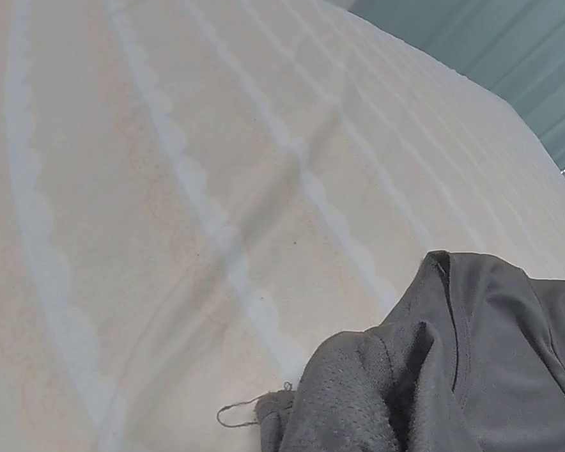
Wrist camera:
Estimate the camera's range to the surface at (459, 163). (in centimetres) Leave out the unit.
38.0
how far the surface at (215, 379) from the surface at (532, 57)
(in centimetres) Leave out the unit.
183.0
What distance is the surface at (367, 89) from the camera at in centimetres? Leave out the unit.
37.7
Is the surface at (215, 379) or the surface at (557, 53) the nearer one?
surface at (215, 379)
